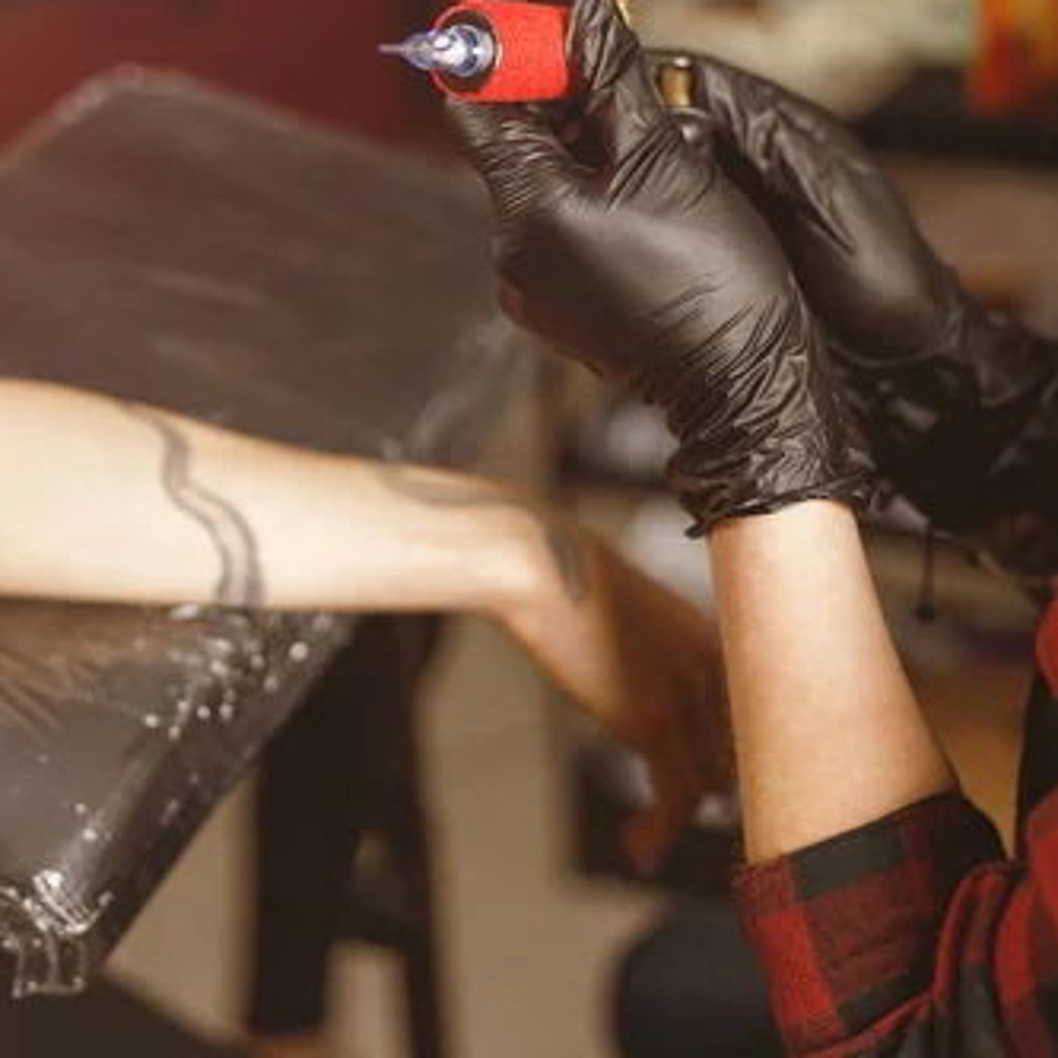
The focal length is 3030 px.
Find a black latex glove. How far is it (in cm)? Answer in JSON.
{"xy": [665, 281], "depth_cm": 97.2}
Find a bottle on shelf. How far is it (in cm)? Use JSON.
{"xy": [1018, 7], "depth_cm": 186.6}
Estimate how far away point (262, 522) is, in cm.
106.4
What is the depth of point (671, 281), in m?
0.97
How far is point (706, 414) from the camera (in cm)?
98.5
